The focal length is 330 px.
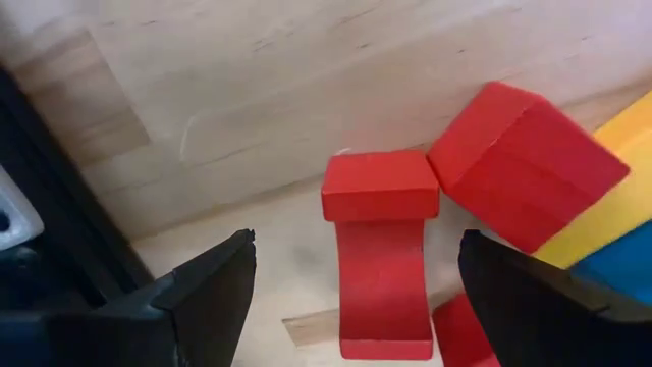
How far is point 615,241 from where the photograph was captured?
0.098 meters

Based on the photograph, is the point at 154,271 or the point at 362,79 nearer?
the point at 362,79

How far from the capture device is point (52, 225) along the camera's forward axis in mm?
110

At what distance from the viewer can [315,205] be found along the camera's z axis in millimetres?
118

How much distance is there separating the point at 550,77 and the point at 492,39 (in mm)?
21

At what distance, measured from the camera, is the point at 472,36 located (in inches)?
3.61

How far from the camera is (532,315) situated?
72 mm

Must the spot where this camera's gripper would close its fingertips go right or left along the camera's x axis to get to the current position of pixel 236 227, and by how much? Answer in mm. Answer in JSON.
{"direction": "left", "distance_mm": 45}

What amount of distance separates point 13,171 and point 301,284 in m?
0.104

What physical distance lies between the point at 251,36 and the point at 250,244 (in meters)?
0.062

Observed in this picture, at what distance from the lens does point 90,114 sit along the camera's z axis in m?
0.113

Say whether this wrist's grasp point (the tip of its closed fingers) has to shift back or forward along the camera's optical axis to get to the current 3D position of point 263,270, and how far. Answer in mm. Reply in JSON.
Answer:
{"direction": "forward", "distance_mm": 24}

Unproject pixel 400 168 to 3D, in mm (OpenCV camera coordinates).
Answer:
(20, -5, 94)

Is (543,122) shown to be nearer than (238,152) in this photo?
Yes

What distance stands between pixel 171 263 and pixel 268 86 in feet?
0.282

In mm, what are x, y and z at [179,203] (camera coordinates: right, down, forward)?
(-56, 6, 125)

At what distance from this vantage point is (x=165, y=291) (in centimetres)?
6.6

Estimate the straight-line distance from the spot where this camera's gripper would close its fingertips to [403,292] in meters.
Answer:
0.021

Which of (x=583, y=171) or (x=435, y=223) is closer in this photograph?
(x=583, y=171)

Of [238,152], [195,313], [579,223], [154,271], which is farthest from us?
[154,271]

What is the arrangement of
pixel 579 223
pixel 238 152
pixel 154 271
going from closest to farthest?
pixel 579 223 → pixel 238 152 → pixel 154 271

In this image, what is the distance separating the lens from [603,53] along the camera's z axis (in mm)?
90

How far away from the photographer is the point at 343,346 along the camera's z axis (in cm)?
10.3

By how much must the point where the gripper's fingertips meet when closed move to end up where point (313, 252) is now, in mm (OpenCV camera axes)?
(-16, 6, 18)

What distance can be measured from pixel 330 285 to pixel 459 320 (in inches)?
1.94

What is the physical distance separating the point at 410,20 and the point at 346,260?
71mm

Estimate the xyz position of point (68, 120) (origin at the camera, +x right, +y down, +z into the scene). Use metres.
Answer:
(-0.092, -0.023, 0.115)
